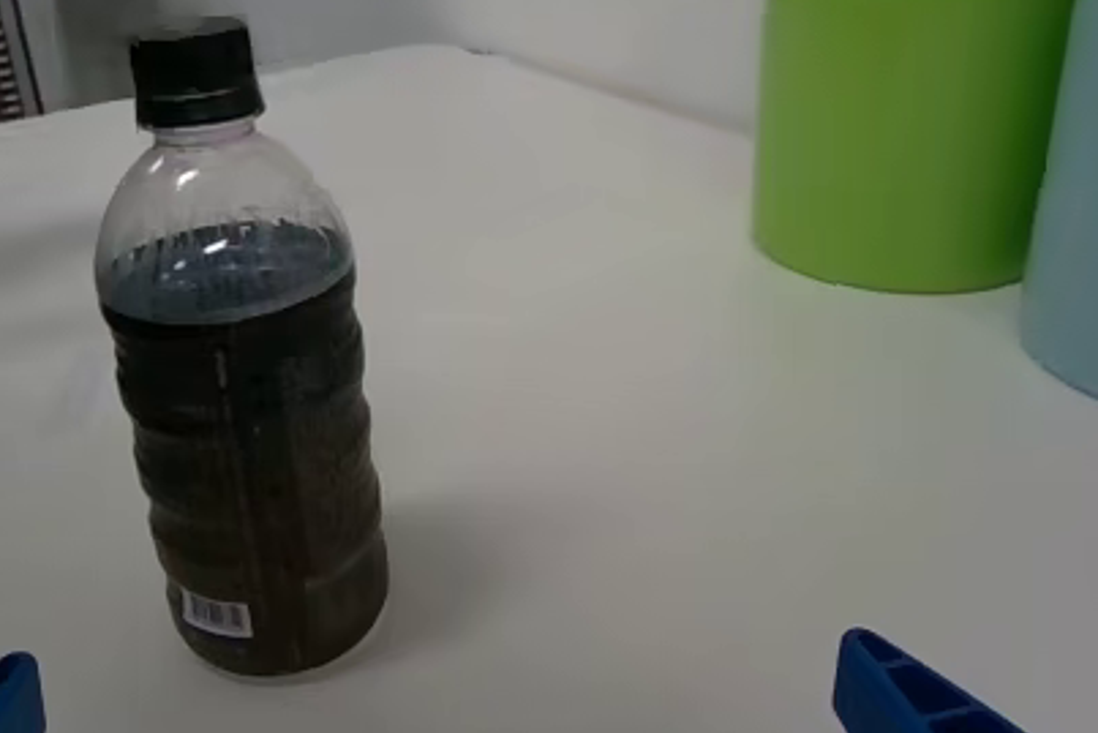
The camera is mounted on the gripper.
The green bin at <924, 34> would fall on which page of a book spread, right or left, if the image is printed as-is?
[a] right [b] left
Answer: [a] right
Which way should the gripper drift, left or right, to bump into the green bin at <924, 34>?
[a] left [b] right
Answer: [b] right
